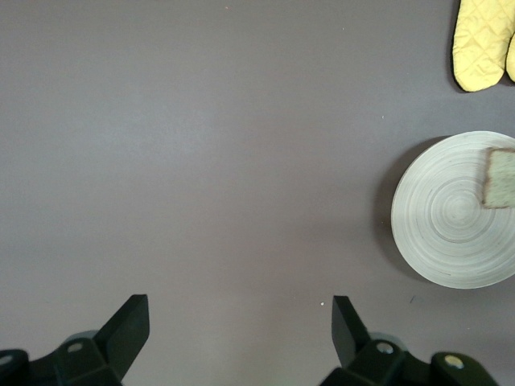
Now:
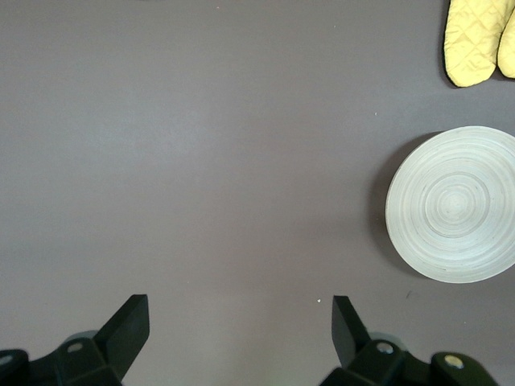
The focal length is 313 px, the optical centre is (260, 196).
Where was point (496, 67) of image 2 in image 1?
[505, 73]
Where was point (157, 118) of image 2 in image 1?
[163, 117]
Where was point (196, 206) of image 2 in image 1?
[201, 206]
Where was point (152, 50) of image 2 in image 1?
[159, 49]
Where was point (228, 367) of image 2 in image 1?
[229, 369]
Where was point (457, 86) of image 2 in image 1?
[465, 90]
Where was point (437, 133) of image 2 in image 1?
[444, 137]
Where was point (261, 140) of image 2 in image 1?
[267, 141]
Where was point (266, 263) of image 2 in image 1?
[270, 265]
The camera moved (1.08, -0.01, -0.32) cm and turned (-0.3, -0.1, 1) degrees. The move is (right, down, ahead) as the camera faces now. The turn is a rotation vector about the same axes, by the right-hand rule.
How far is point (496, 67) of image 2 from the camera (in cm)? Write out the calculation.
Match in image 1: (505, 73)
Lens distortion: small
Without the rotation = (505, 73) rotated by (0.3, 0.1, -1) degrees = (504, 67)
Shift in x = 504 - 496 = 8 px, too small to triangulate
Depth ≈ 58.1 cm
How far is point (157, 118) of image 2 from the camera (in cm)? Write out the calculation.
Match in image 1: (163, 117)
Lens distortion: small
Without the rotation = (163, 117) rotated by (0.3, 0.1, -1) degrees = (162, 117)
Shift in x = 162 - 157 = 5 px, too small to triangulate
Depth ≈ 59.9 cm
